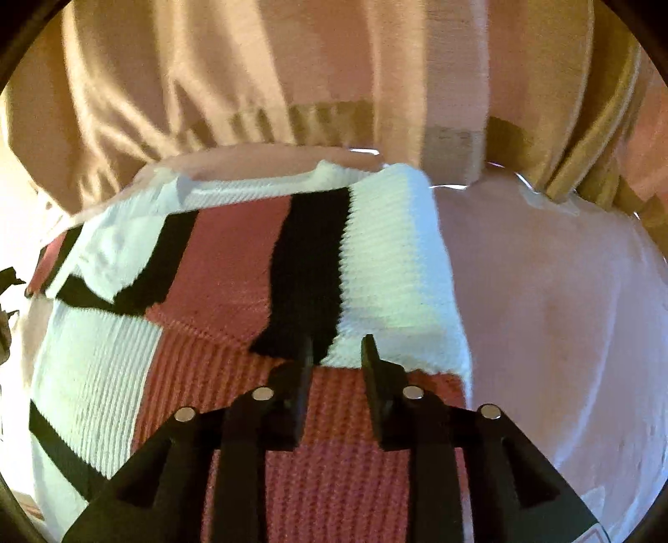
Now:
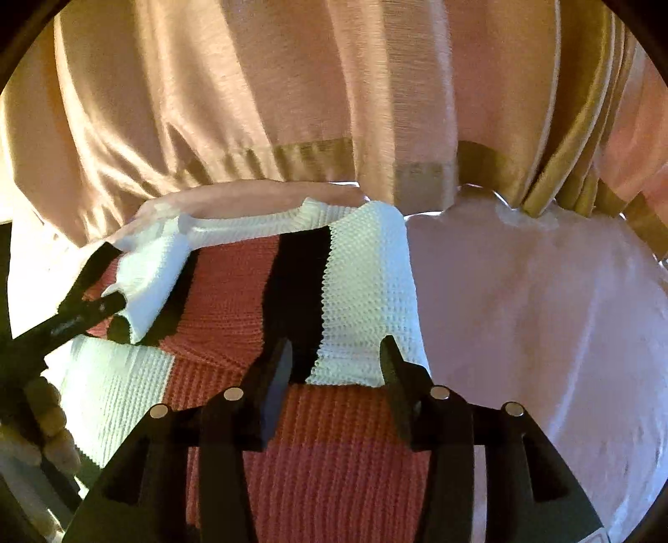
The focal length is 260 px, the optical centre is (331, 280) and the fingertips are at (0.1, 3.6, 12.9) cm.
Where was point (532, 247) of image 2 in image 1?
[555, 231]
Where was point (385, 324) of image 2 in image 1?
[413, 297]
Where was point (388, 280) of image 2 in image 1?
[416, 248]
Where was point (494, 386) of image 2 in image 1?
[526, 372]
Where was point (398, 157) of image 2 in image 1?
[427, 119]
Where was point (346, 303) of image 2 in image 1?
[368, 272]
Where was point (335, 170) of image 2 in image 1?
[352, 135]
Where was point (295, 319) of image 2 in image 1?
[307, 289]
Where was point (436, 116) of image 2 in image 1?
[469, 81]
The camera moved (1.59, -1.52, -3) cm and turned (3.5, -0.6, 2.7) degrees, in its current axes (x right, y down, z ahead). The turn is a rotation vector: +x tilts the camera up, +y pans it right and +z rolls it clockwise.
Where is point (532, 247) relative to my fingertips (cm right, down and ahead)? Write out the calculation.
Match in image 1: (555, 231)
Lens distortion: too large to triangulate
Depth ≈ 22.3 cm
Right of the camera ≈ 22.4 cm
Down from the camera ≈ -3.7 cm
Offset = (right, down, depth) - fingertips = (22.4, -3.7, 22.3) - (0.1, 3.6, 12.9) = (22.3, -7.3, 9.4) cm
Between the fingers? no
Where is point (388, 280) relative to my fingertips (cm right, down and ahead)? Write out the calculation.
Match in image 1: (416, 248)
Lens distortion: too large to triangulate
Depth ≈ 20.2 cm
Right of the camera = (x - centre x) * depth / focal length = (388 - 331) * 20.2 / 260 = 4.4 cm
Down from the camera = (y - centre y) * depth / focal length = (280 - 280) * 20.2 / 260 = 0.0 cm
Offset = (right, down, depth) - fingertips = (4.4, 0.0, 20.2) - (0.1, 3.6, 12.9) = (4.3, -3.6, 7.3) cm
Between the fingers? no
